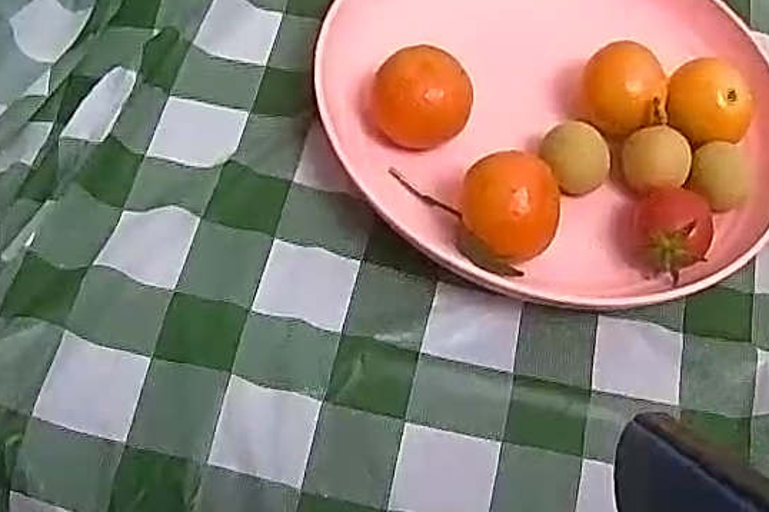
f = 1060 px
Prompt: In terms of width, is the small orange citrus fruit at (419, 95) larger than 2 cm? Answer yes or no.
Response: yes

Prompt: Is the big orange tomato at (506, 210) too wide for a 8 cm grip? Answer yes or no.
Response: no

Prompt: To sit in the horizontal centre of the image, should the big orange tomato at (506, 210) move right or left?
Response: left

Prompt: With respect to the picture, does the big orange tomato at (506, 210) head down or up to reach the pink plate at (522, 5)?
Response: up

